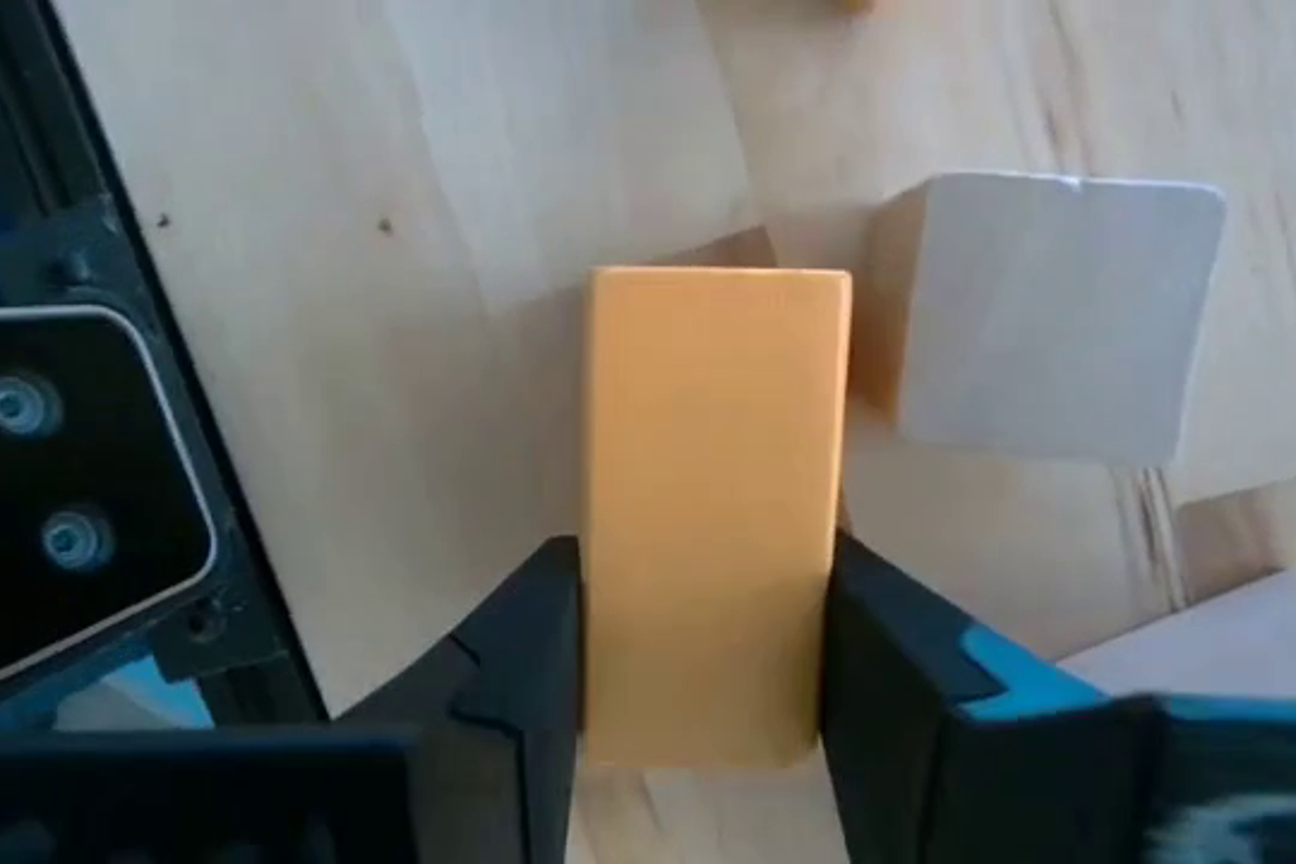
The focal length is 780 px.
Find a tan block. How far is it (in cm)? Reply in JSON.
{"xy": [1052, 315], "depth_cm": 8.1}
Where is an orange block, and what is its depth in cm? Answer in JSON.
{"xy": [714, 490], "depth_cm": 8.8}
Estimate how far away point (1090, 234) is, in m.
0.08
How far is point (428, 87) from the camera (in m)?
0.11
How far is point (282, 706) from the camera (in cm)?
13.5
